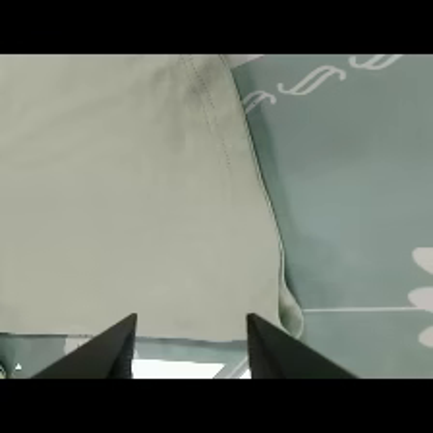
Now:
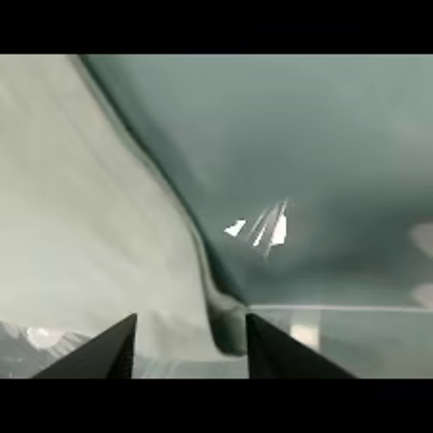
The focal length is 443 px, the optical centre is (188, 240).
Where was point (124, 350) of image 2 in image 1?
on the gripper
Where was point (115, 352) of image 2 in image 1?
on the gripper
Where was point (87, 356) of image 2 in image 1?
on the gripper
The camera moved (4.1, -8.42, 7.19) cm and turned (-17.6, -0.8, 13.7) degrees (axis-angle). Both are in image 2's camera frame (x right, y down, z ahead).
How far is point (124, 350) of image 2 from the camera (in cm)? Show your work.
In image 1: it moves with the camera, so can't triangulate
Depth ~ 16.9 cm
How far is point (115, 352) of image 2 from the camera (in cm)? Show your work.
In image 1: it moves with the camera, so can't triangulate
Depth ~ 15.4 cm
